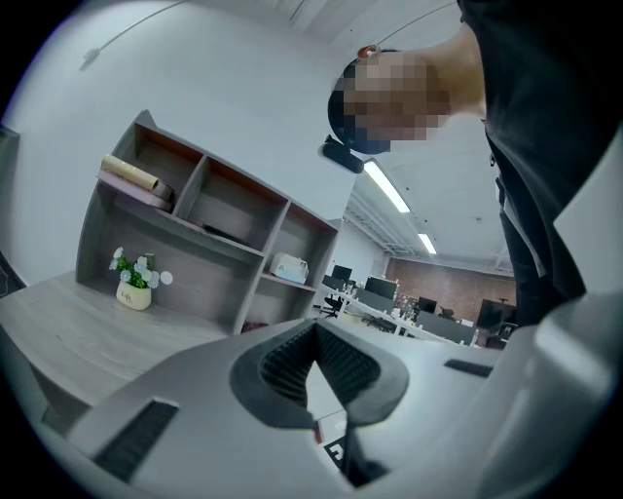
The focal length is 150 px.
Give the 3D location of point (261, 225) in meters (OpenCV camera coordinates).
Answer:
(-0.198, -0.095, 0.556)

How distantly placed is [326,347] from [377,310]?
240.7cm

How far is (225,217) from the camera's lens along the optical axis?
48.3 centimetres

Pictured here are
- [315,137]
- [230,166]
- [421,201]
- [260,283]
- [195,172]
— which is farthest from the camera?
[421,201]

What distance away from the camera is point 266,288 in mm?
593

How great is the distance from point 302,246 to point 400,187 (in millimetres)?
2414

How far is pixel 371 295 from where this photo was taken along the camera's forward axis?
7.489 ft

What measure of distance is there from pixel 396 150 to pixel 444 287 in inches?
156.97

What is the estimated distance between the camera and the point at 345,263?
150.02 inches

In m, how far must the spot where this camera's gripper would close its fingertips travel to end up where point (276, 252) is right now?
0.515

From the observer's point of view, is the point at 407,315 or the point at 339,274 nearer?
the point at 407,315

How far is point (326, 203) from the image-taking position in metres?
0.710

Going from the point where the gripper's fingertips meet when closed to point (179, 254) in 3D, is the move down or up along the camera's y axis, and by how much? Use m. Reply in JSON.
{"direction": "up", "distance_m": 0.035}

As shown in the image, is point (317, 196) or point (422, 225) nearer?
point (317, 196)

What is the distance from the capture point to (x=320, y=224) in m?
0.613

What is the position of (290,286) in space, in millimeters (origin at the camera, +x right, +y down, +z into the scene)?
(-97, 165, 651)

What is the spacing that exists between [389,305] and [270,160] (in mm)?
2339

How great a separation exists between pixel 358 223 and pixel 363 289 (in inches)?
77.30

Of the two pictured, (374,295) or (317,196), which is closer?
(317,196)

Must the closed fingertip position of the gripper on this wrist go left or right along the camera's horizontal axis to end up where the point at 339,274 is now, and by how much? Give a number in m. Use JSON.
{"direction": "right", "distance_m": 0.592}

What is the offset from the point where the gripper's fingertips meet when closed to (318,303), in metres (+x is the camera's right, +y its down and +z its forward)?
(0.159, 1.259, 3.336)

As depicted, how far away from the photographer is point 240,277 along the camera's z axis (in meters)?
0.534

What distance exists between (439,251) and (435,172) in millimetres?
3235

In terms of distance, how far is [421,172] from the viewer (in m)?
1.684

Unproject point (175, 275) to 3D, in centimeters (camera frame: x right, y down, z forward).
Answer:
(-48.2, 9.1, 40.7)

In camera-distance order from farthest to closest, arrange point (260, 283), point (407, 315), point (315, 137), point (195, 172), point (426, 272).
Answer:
point (426, 272) > point (407, 315) > point (315, 137) > point (260, 283) > point (195, 172)

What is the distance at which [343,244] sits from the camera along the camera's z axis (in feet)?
12.235
